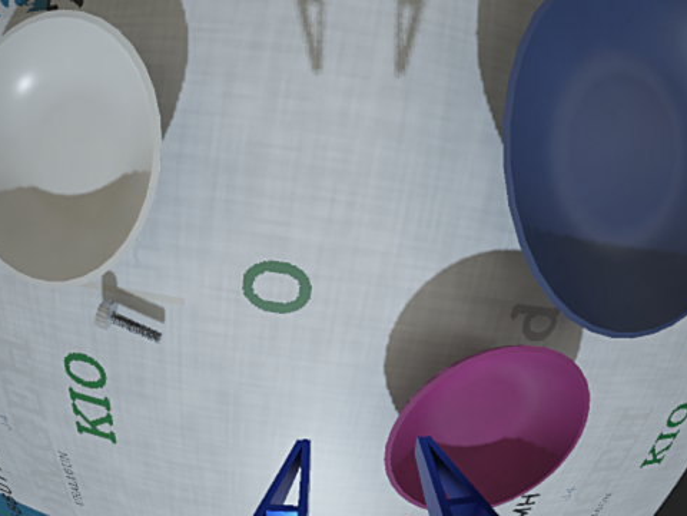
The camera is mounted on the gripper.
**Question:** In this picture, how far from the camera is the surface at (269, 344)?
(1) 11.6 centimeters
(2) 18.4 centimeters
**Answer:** (2)

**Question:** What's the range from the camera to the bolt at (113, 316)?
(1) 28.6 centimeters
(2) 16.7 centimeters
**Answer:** (2)

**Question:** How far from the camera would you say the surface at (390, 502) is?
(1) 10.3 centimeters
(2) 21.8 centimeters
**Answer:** (2)

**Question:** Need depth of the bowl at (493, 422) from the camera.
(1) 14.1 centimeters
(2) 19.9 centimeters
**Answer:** (2)

